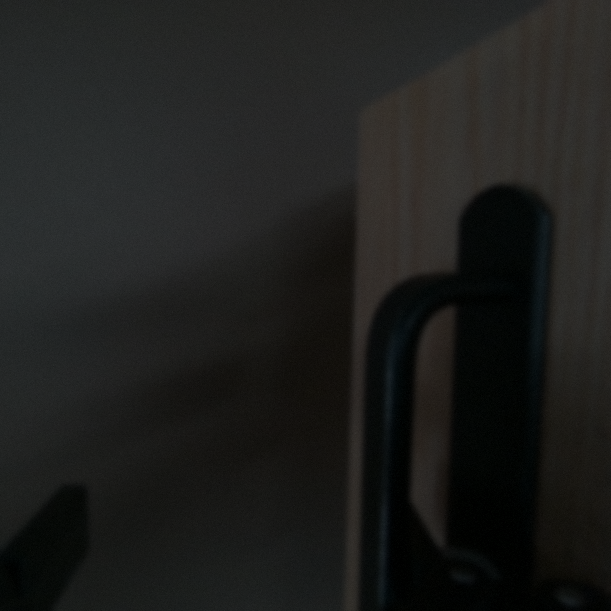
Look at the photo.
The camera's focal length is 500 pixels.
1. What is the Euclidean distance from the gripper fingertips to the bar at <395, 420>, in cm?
7.4 cm.
